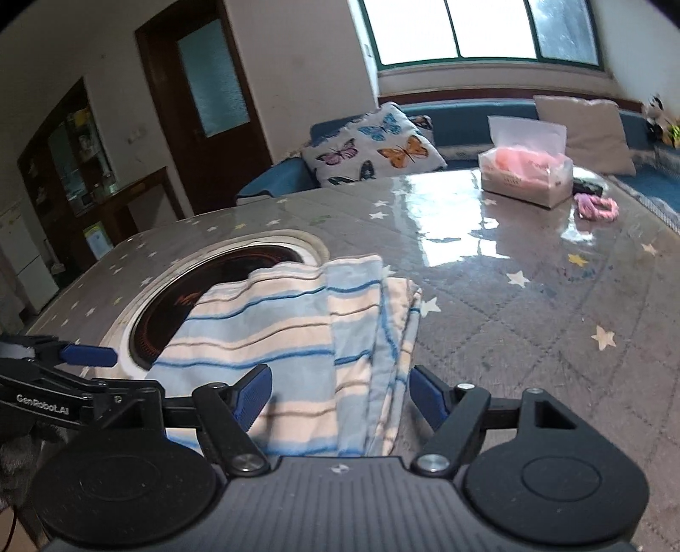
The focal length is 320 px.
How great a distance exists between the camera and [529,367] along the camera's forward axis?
6.46 inches

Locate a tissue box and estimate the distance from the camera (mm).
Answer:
(526,178), 311 mm

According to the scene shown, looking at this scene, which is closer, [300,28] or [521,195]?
[521,195]

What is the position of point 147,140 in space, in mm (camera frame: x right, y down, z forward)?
(-1569, -1268, 2006)

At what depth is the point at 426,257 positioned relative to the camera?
29.1 cm

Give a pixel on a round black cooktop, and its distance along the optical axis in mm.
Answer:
(170, 323), 314 mm

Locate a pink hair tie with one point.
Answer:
(595, 207)

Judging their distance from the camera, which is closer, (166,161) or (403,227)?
(403,227)

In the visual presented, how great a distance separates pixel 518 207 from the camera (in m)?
0.332

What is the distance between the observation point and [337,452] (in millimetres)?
128

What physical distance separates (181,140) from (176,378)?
2.548m

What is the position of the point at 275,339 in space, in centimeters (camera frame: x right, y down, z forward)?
(-4.0, 2.7, 19.2)

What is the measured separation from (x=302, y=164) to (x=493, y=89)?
1360 millimetres

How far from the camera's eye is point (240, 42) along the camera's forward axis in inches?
58.11

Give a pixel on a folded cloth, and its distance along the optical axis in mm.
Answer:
(272,336), 195 mm

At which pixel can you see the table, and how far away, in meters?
[531,319], 0.194 meters

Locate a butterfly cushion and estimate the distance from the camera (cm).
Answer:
[370,146], 139.6 cm

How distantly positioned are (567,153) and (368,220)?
160.5 cm

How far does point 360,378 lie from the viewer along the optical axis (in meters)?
0.156

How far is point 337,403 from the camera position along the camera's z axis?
14.7 cm

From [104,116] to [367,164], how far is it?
247.2cm

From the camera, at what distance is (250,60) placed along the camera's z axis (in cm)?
156.3

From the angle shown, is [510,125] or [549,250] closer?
[549,250]
